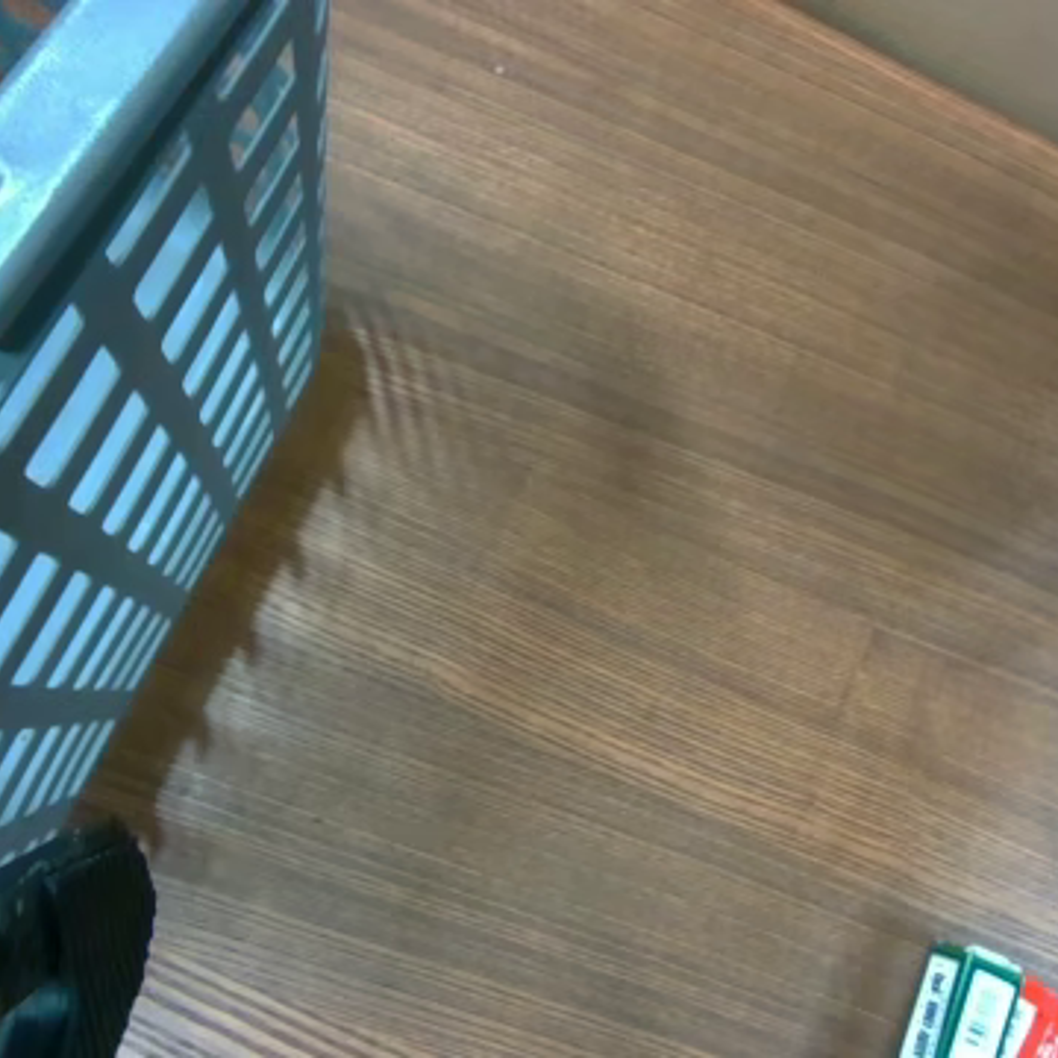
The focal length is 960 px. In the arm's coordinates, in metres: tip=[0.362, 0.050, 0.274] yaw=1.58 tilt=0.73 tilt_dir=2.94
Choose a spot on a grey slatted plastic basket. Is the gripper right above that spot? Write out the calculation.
Grey slatted plastic basket: at (10, 201)
Where the gripper would land: (485, 799)
Error right in the image: about -0.074 m
Error up in the image: about 0.078 m
Image right, in the arm's axes = (cos(yaw), sin(yaw)) = (cos(1.58), sin(1.58)) = (-0.009, 1.000)
Image up, in the arm's axes = (-sin(yaw), cos(yaw)) = (-1.000, -0.009)
Move = error right * image right + error up * image up = -0.074 * (-0.009, 1.000) + 0.078 * (-1.000, -0.009) = (-0.077, -0.075) m
New position = tip + move = (0.362, 0.050) + (-0.077, -0.075) = (0.285, -0.025) m
Distance to move = sqrt((-0.077)^2 + (-0.075)^2) = 0.107 m
Lined up (within 0.02 m)? 0.107 >= 0.02, so no
